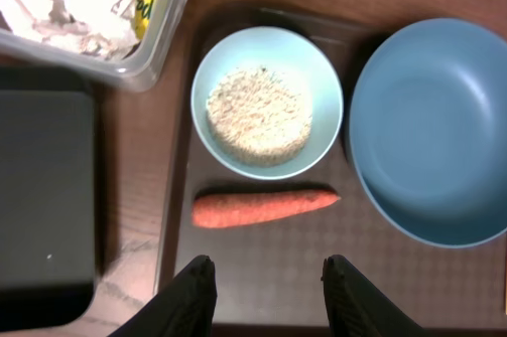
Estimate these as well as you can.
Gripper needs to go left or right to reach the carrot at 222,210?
The answer is left.
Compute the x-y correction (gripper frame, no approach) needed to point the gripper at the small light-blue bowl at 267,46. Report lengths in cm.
Shift 0.1 cm to the right and 3.4 cm up.
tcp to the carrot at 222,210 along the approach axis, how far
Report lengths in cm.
14.8 cm ahead.
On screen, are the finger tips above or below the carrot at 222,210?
In the camera image, the finger tips are below the carrot at 222,210.
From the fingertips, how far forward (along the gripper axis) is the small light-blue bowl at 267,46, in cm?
Around 21.6 cm to go.
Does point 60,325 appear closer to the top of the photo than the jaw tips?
No.
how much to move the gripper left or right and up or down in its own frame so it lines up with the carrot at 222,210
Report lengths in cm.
Aligning the claw with the carrot at 222,210 in gripper coordinates takes 3.6 cm to the left and 8.4 cm down.
